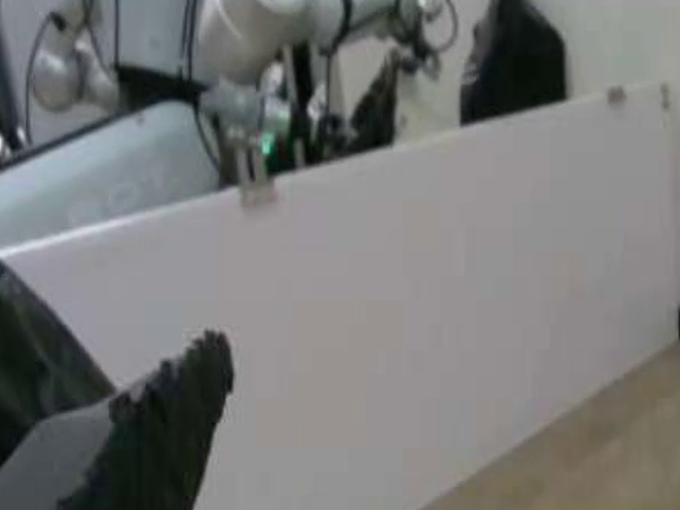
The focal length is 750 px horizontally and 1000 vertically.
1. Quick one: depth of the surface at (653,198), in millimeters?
1349 millimeters
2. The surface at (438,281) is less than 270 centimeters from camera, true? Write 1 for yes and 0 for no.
1
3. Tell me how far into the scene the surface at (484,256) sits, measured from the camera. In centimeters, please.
112.1 centimeters
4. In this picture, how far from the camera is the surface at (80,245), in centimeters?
82.2 centimeters
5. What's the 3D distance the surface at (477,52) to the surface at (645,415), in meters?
0.820 meters
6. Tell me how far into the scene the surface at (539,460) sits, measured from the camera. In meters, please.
1.126 meters
